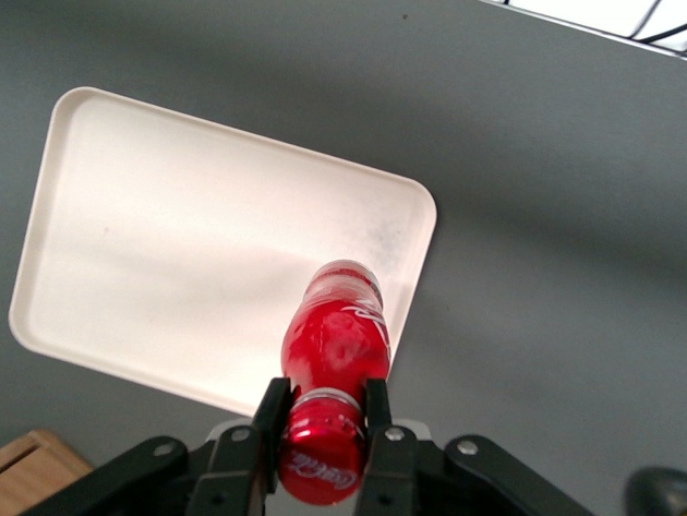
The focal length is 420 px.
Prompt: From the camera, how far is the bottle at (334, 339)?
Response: About 16.8 cm.

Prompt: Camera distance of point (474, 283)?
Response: About 41.3 cm.

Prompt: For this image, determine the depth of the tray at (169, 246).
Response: About 41.9 cm.

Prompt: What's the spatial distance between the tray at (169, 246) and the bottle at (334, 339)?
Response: About 30.6 cm.

